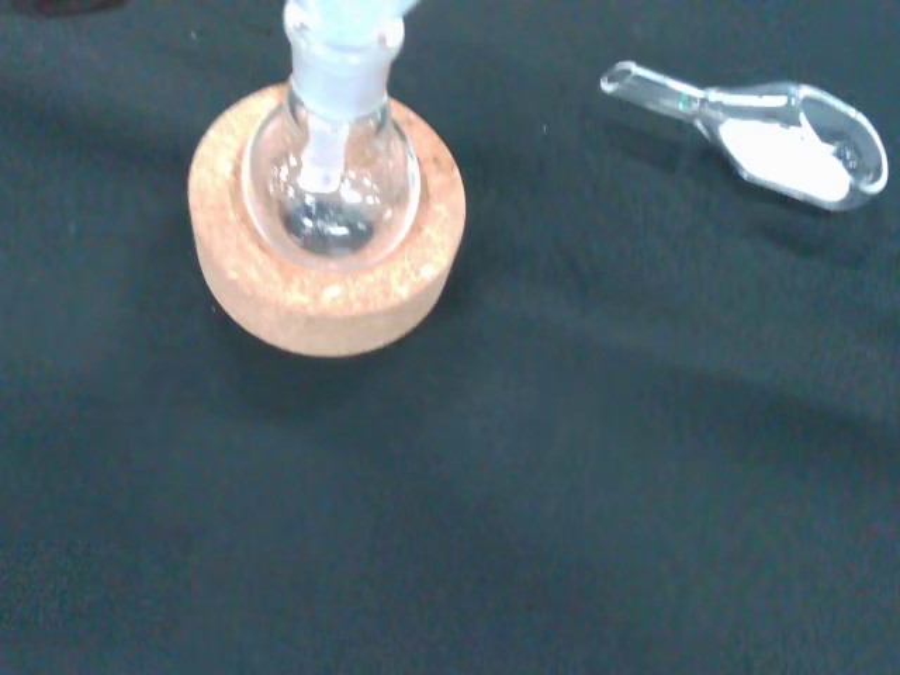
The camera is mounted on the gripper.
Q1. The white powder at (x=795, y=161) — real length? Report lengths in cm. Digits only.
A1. 5.1

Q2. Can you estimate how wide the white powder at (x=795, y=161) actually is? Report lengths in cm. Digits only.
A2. 2.0

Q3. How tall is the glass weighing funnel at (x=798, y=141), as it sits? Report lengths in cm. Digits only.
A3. 2.5

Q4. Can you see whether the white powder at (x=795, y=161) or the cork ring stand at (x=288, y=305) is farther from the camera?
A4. white powder

